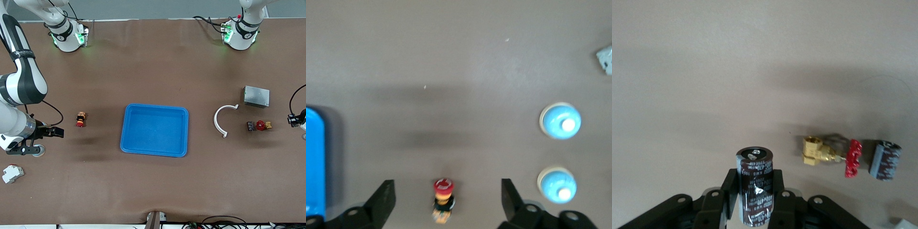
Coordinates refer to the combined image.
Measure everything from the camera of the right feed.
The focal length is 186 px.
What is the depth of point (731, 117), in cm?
28.2
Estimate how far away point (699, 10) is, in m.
0.246
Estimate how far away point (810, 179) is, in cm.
29.1
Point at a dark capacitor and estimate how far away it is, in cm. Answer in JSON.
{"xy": [754, 186], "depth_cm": 14.5}
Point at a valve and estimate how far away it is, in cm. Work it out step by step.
Pixel: (853, 158)
Edges: (802, 155), (857, 158)
Apparent size = sqrt((857 - 802)^2 + (158 - 155)^2) = 55 px
True size ≈ 7.1 cm
Distance from the camera = focal length * true size / apparent size = 186 * 7.1 / 55 = 24.0 cm
